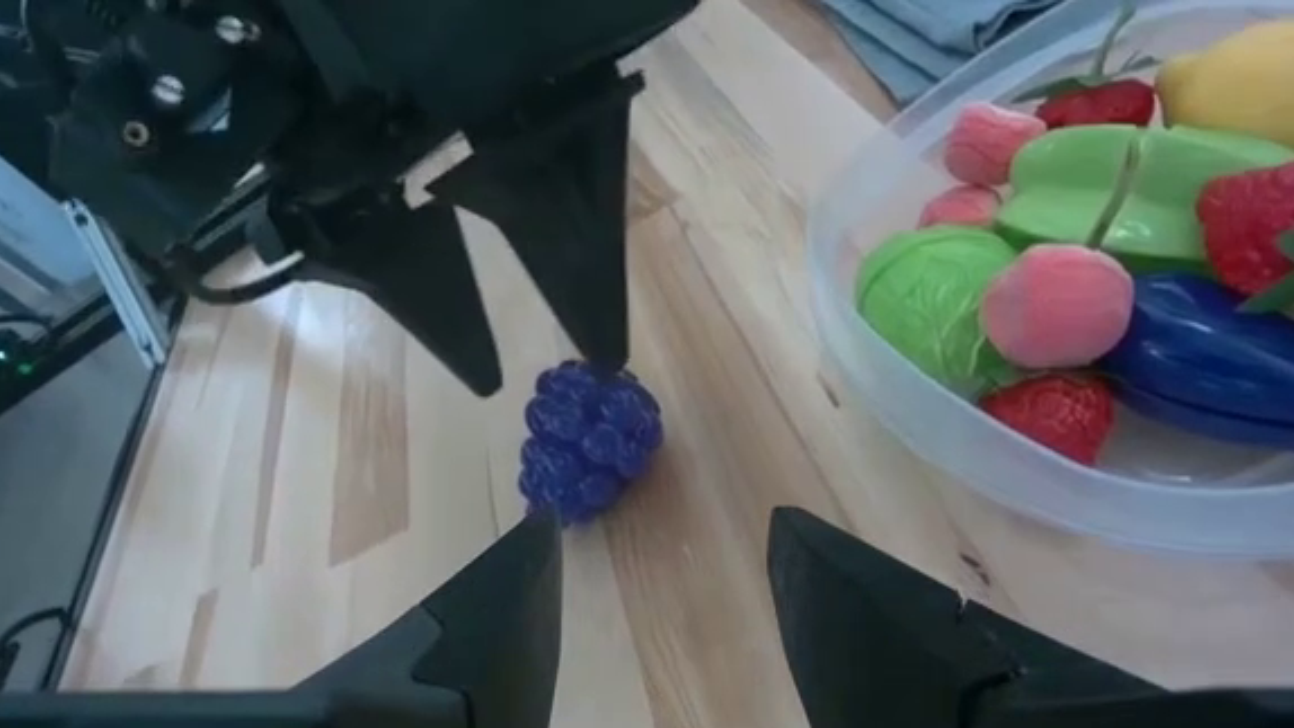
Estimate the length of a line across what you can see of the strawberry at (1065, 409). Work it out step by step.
Physical size ≈ 2.5 cm
Edges: (1014, 384), (1109, 431)
Size in pixels = √((1109 - 1014)² + (431 - 384)²) = 106 px
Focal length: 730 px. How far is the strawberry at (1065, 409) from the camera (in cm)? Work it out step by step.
Distance = focal length · physical size / size in pixels = 730 · 2.5 / 106 = 17.2 cm
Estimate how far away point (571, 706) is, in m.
0.23
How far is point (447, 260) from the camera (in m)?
0.27
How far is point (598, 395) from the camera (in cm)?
24.9
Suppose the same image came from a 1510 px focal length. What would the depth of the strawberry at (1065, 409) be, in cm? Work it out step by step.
Distance = focal length · physical size / size in pixels = 1510 · 2.5 / 106 = 35.6 cm
